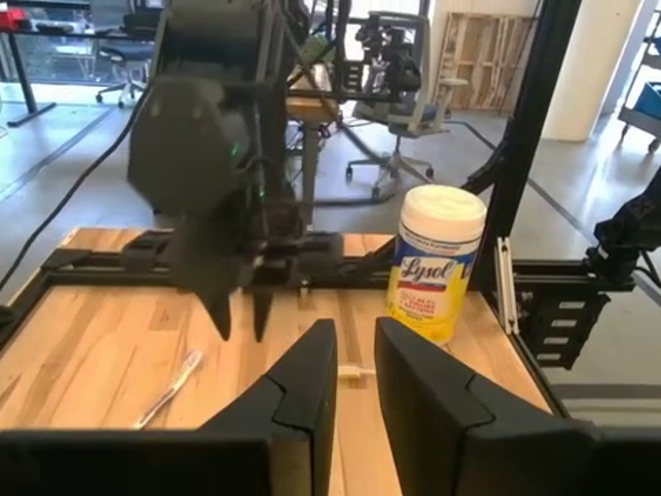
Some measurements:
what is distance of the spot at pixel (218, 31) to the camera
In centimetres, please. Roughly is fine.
About 29 cm from the camera.

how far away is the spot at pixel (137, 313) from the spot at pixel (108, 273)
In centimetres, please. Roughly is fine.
11 cm or so.

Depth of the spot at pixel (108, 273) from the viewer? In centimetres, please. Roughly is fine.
Roughly 73 cm from the viewpoint.

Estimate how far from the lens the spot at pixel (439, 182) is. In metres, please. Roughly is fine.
3.36 m or so.

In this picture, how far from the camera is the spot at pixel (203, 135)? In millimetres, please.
The spot at pixel (203, 135) sits about 243 mm away.

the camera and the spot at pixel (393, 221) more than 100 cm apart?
yes

